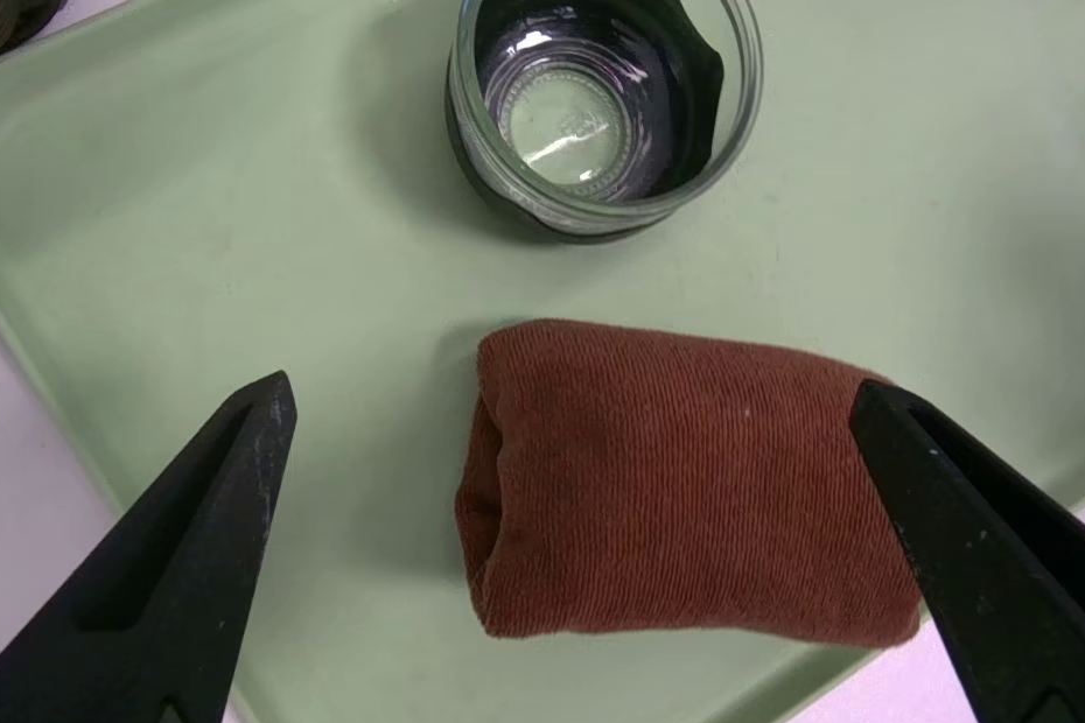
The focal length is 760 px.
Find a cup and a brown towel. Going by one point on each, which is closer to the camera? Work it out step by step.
Cup: pixel (604, 89), depth ≈ 22.2 cm
Brown towel: pixel (667, 503), depth ≈ 16.6 cm
Comparison: 16.6 < 22.2
Closer to the camera: brown towel
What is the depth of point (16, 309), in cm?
19.7
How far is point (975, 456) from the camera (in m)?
0.10
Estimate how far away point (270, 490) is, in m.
0.11
